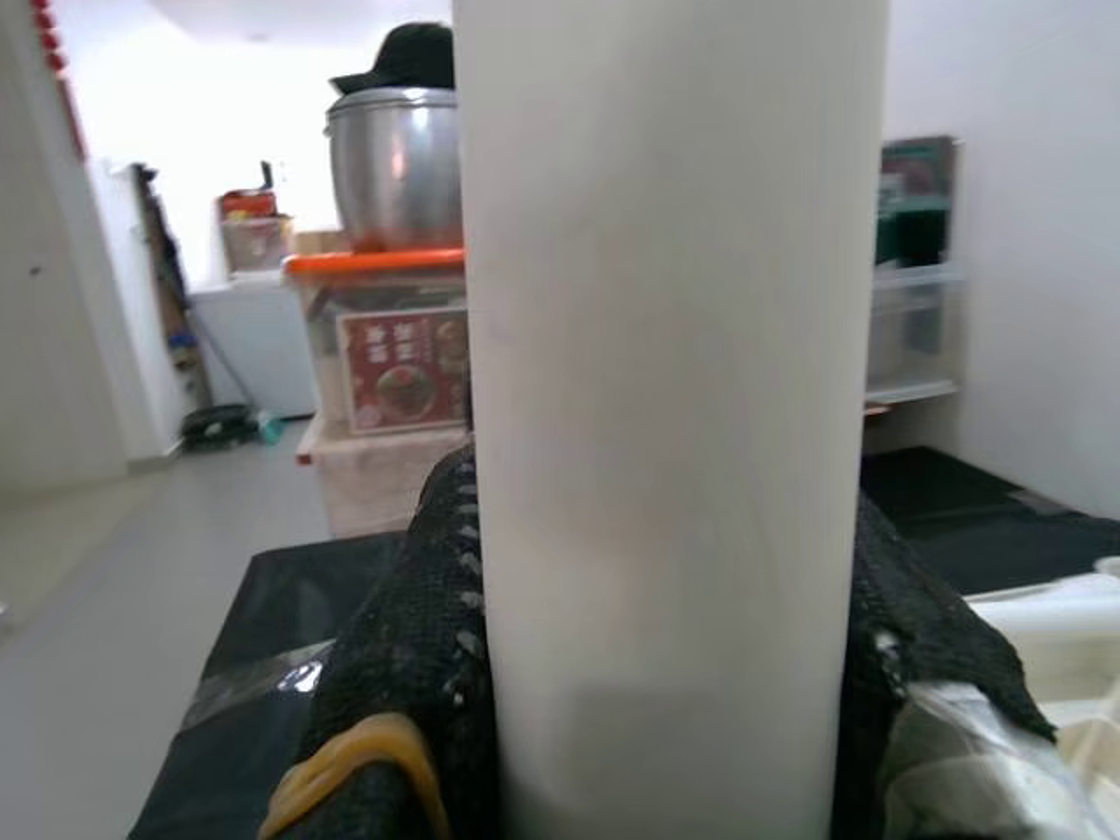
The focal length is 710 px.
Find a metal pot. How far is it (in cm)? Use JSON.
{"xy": [394, 135], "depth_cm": 110.3}
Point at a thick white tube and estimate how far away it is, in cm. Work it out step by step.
Location: (671, 158)
Opposite edges: (478, 420), (860, 420)
Apparent span = 860 - 478 = 382 px
Actual span: about 3.3 cm
Distance = focal length * actual span / apparent span = 710 * 3.3 / 382 = 6.1 cm
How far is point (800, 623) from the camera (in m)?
0.056
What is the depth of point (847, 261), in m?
0.062
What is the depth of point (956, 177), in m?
0.865
